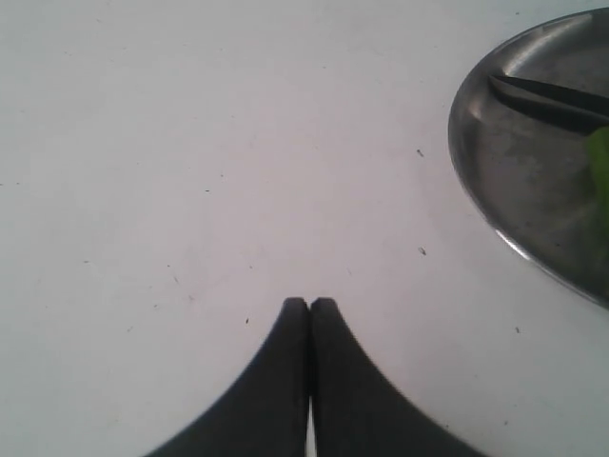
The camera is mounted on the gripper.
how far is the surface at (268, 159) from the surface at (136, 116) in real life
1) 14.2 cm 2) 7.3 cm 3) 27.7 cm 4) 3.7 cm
1) 14.2 cm
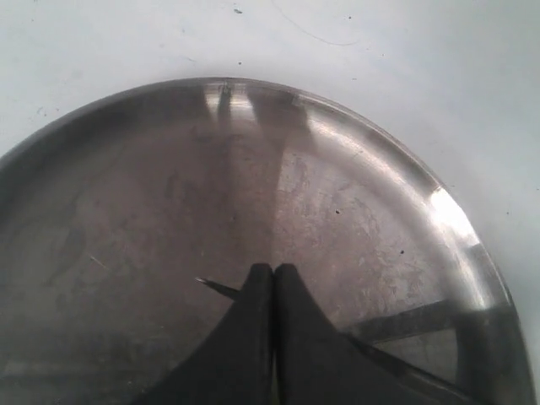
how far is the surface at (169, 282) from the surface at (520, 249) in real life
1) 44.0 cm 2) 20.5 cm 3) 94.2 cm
2) 20.5 cm
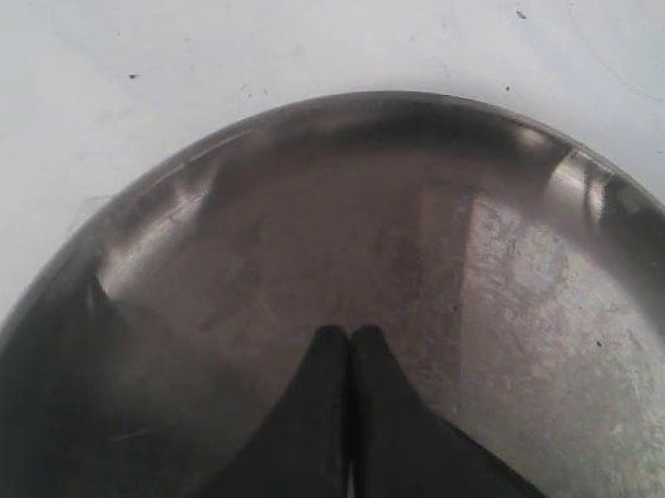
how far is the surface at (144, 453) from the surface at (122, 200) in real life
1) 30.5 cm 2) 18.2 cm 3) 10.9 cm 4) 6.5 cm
4) 6.5 cm
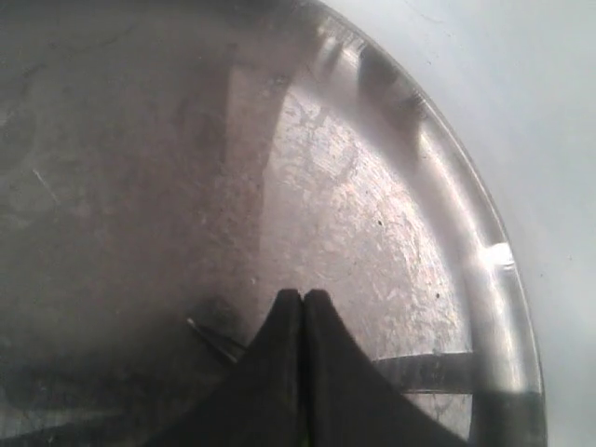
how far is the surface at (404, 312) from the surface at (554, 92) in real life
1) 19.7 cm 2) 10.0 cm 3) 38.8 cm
1) 19.7 cm
